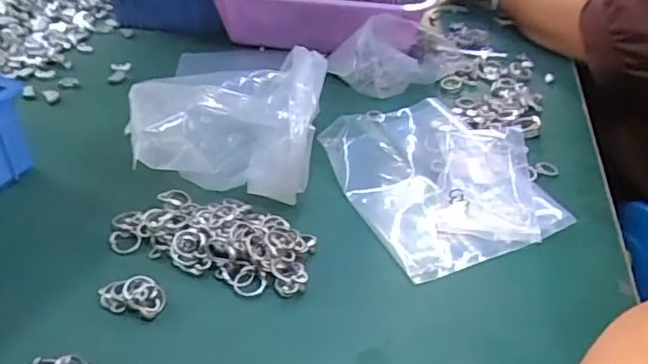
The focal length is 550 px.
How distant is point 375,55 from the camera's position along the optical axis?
2.050 ft

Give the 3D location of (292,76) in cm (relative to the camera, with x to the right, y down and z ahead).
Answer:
(-3.0, -10.1, 53.1)

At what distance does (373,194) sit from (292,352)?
0.176m

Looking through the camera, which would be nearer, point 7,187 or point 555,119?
point 7,187

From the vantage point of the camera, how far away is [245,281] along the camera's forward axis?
1.327 feet

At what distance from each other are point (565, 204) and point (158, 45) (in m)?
0.581

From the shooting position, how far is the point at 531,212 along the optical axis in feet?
1.475

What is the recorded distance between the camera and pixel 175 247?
1.371 ft

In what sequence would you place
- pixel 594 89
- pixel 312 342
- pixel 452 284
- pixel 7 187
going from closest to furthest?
pixel 312 342, pixel 452 284, pixel 7 187, pixel 594 89

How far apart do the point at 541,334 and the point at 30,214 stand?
41.3 centimetres

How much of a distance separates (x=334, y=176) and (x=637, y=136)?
460mm

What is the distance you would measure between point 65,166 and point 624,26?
0.585m

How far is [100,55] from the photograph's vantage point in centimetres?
74.7

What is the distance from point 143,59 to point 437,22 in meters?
0.404

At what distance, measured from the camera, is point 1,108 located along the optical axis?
1.555 feet

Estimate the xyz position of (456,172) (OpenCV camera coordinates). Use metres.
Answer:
(0.120, -0.009, 0.502)

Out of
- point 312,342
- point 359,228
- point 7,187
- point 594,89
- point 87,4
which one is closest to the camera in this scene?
point 312,342

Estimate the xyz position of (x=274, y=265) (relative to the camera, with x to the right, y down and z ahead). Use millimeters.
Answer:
(-37, 61, 406)

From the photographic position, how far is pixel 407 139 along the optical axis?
0.541m

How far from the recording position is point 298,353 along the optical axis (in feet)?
1.167

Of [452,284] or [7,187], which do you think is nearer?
[452,284]

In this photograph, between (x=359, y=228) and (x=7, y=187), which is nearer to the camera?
(x=359, y=228)

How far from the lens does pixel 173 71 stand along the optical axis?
0.729 m
